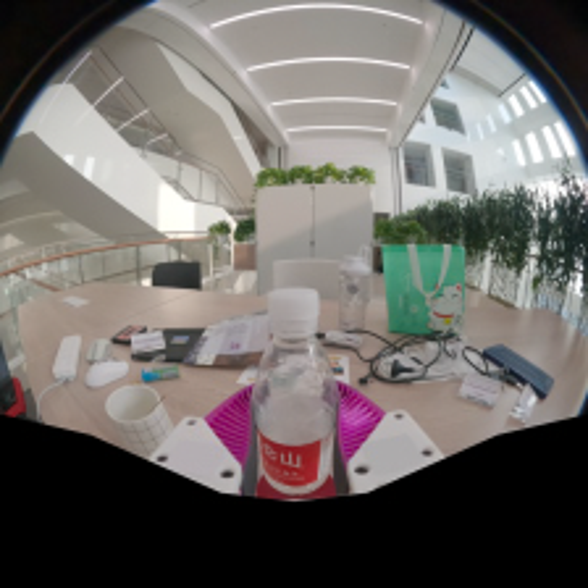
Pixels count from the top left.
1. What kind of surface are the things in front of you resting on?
They are resting on a light wood-toned table.
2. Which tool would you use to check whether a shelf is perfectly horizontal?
A spirit level
3. What's the camera's distance to point 232,211?
19.9ft
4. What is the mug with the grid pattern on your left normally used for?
It is normally used for drinking hot drinks such as coffee or tea.
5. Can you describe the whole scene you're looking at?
I see a cluttered table in a bright, modern indoor space with green plants and white walls. A clear plastic bottle with a red label is right in front of me, with a mug, papers, cables and a green bag around it. Behind the table are chairs, a white cabinet and a railing.
6. From the camera, how far is the green bag at 421,284?
1.7ft
7. What is the distance between the camera and point 413,190?
19.9ft
8. How far off is the white cap at 295,311 from the white cup at 137,413?
1.0ft
